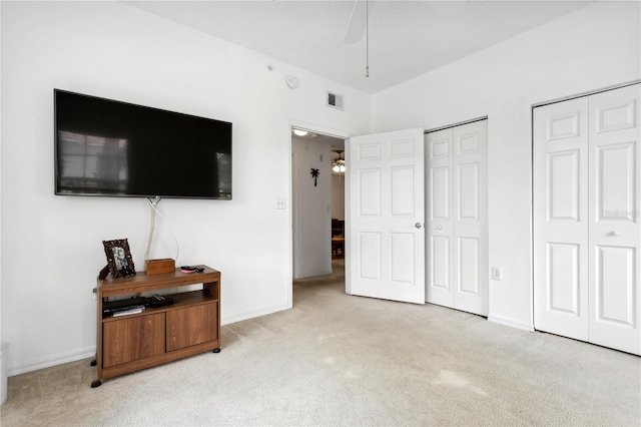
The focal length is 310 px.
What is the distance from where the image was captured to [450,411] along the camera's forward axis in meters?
1.61

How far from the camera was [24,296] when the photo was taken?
204 centimetres

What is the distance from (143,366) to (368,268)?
103 inches

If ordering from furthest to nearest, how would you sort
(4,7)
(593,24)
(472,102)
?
(472,102) → (593,24) → (4,7)

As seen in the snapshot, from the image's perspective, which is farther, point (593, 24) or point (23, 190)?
point (593, 24)

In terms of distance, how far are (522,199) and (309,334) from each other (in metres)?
2.26

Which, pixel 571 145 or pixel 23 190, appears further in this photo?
pixel 571 145

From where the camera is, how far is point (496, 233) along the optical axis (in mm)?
3004

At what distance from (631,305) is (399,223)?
2.03 m

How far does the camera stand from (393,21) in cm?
264

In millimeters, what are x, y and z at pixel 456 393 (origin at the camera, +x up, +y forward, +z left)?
(-1026, 1766, -775)

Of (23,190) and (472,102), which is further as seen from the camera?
(472,102)

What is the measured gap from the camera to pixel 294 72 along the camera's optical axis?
3.45m

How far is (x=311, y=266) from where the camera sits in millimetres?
5289

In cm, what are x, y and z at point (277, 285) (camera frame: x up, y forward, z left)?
(-77, 333, 46)

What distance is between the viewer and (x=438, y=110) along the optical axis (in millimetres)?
3506

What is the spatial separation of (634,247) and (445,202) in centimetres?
155

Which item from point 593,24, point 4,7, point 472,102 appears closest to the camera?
point 4,7

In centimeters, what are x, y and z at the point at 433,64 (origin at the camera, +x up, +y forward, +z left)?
(165, 343, -125)

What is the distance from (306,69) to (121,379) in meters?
3.30

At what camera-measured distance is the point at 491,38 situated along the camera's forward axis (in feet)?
9.57

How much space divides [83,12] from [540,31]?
3.69 m

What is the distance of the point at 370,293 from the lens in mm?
3883
